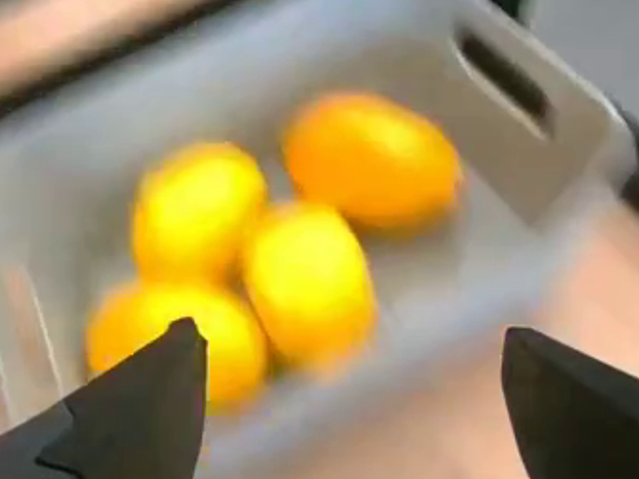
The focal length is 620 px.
**Question:** Seen through the front of a slide of this image, which side holds the yellow lemon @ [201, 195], left or right?
**Answer:** left

**Question:** A gripper heading camera-left to come level with the yellow lemon halts here. Which error is this, stopped short or overshot?
**Answer:** stopped short

